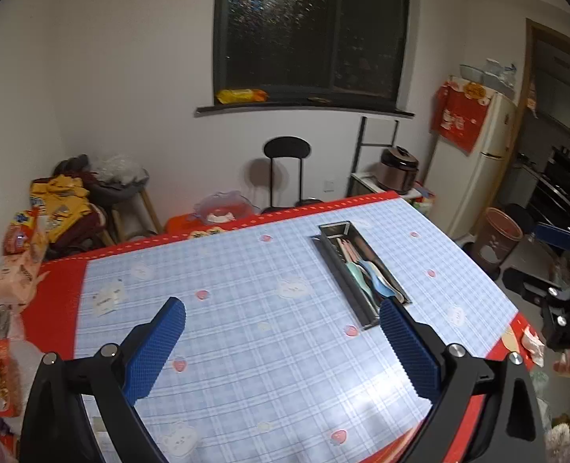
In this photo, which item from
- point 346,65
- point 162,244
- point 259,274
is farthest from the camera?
point 346,65

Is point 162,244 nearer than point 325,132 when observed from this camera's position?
Yes

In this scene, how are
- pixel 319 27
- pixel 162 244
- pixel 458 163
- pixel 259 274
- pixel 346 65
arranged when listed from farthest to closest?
pixel 458 163 → pixel 346 65 → pixel 319 27 → pixel 162 244 → pixel 259 274

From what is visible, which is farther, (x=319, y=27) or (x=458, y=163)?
(x=458, y=163)

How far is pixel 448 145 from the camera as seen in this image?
5.235ft

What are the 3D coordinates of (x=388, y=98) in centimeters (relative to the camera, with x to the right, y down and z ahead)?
(81.9, -105.3, 160.6)

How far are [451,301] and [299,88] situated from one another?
4.506 ft

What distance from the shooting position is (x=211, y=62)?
3.117 feet

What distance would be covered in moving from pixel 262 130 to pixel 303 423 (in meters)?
1.318

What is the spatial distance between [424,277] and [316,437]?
1.507ft

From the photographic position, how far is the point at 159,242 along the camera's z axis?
590 millimetres

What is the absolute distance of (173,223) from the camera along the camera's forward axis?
1.303 m

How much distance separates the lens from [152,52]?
786mm

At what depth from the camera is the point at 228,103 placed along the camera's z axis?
1.108 metres

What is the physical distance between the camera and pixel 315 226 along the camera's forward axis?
2.244 ft

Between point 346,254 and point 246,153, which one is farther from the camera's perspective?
point 246,153

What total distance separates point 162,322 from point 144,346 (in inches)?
0.68

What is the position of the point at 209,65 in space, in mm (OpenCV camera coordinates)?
(-368, -815, 954)

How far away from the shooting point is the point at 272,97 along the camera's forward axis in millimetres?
1232

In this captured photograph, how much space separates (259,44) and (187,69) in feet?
1.429

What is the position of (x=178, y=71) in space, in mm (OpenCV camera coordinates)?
(-511, -774, 911)

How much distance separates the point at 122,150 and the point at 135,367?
4.290 feet

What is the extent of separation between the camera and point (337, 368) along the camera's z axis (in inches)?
14.74
